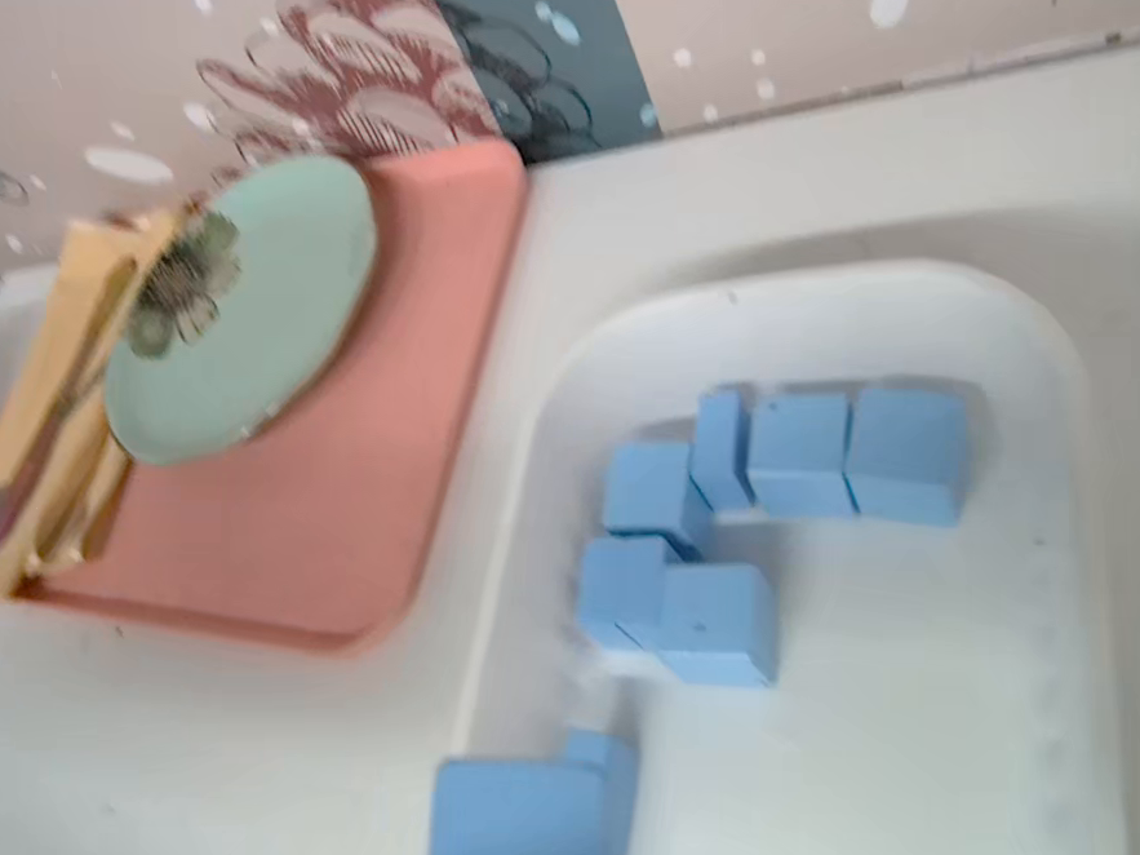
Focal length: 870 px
- closer: the blue cube near (912, 421) or the tray near (266, 544): the blue cube
